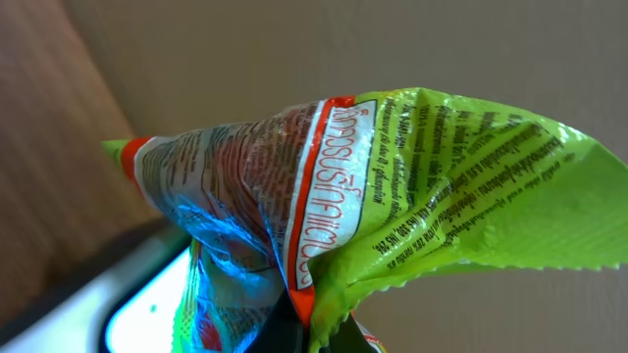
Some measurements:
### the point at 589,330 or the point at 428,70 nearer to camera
the point at 428,70

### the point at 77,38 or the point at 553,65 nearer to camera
the point at 553,65

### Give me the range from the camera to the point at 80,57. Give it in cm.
21.8 centimeters

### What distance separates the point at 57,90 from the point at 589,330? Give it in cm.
42.0 centimeters

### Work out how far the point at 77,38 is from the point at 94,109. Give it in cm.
5.3 centimeters

